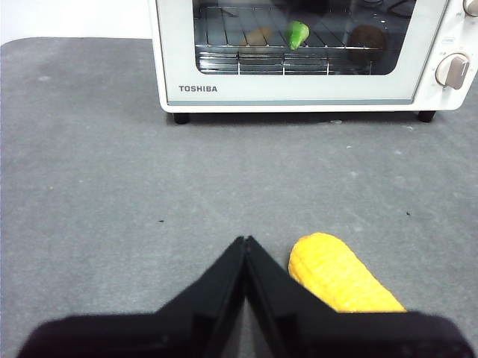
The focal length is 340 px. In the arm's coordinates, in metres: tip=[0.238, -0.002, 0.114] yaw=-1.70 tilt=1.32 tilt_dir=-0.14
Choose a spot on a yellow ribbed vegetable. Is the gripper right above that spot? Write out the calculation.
Yellow ribbed vegetable: at (340, 274)
Where the gripper would land: below the image
Gap right in the image ≈ 0.057 m
Gap up in the image ≈ 0.047 m
Image right, in the arm's axes = (cos(yaw), sin(yaw)) = (cos(-1.70), sin(-1.70)) = (-0.129, -0.992)
Image up, in the arm's axes = (-sin(yaw), cos(yaw)) = (0.992, -0.129)
Move = gap right × image right + gap up × image up = 0.057 × (-0.129, -0.992) + 0.047 × (0.992, -0.129) = (0.039, -0.063) m
New position = tip + move = (0.238, -0.002) + (0.039, -0.063) = (0.277, -0.065) m
Distance to move = √(0.039² + (-0.063)²) = 0.074 m
Lined up (within 0.02 m)? 0.074 ≥ 0.02, so no
